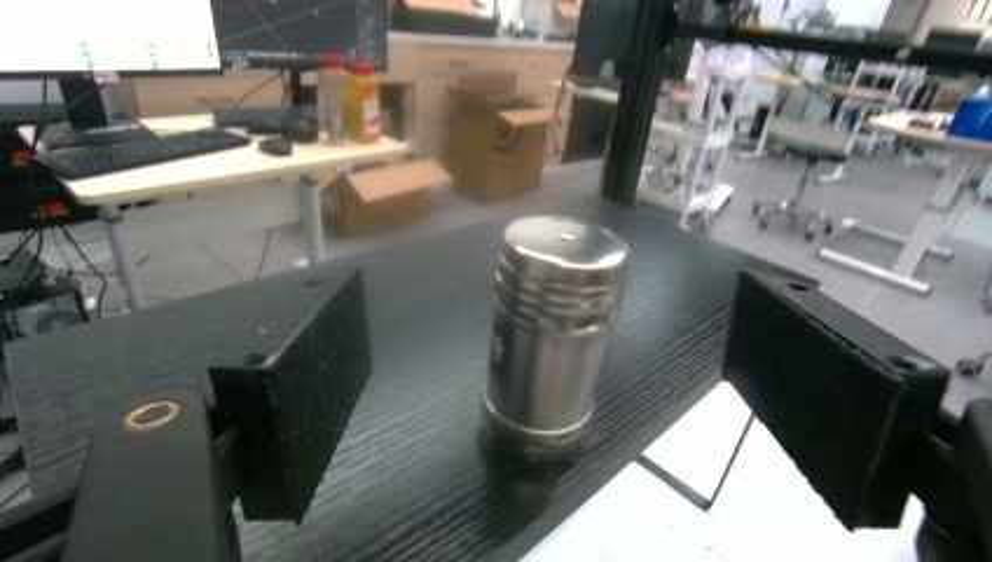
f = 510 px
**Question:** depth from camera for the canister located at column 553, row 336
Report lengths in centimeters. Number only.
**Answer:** 15.5

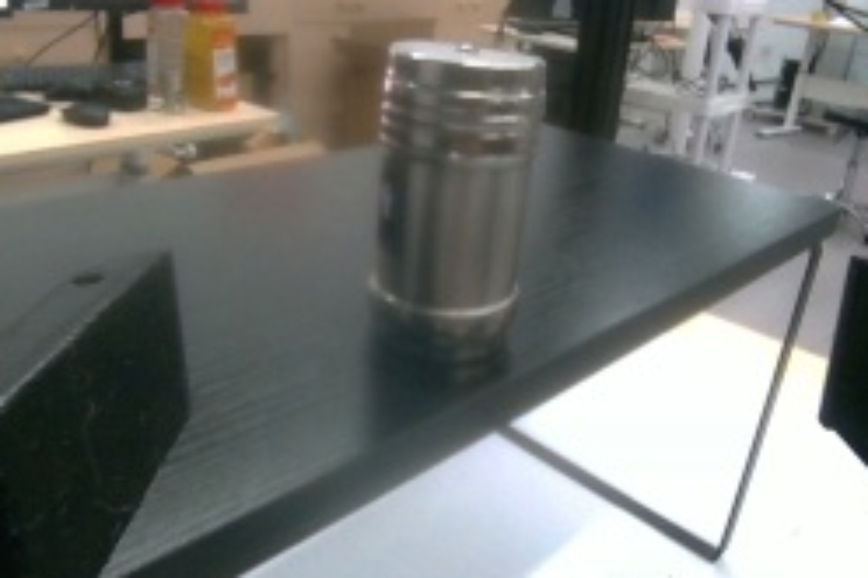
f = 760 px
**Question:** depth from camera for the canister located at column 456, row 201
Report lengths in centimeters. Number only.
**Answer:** 18.7

